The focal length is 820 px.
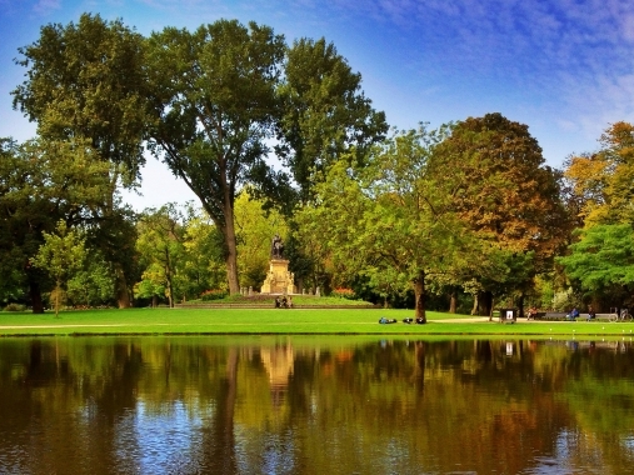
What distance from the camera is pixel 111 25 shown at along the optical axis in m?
55.8

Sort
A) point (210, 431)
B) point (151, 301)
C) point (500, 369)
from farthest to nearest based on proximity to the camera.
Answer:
point (151, 301) → point (500, 369) → point (210, 431)

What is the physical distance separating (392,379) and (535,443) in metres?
7.61

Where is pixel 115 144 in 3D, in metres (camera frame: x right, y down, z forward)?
(-14.21, -6.58, 58.41)

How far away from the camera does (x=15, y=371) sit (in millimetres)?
20944

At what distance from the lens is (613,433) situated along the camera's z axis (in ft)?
42.3

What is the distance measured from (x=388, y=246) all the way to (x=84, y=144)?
24.3m

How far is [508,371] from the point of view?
21.3 metres

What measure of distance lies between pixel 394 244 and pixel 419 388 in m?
21.3

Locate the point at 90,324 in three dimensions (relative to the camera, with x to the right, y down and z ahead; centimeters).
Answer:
(-1141, 438, 4175)

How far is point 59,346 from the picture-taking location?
96.1 feet

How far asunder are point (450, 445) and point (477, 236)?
34.3 m

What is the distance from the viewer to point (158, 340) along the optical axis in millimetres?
32364

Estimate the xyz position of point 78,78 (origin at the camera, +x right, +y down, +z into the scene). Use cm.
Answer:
(-1562, -1043, 5414)

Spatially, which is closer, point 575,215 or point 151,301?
point 575,215

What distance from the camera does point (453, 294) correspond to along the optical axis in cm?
6209

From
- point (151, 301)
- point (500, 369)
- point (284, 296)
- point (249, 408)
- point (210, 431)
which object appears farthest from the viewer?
point (151, 301)

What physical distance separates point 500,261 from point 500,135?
420 inches

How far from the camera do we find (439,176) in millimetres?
41268

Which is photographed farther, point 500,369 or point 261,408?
point 500,369

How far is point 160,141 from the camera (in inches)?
2435

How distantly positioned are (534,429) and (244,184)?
5248 cm

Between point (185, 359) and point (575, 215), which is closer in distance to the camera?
point (185, 359)
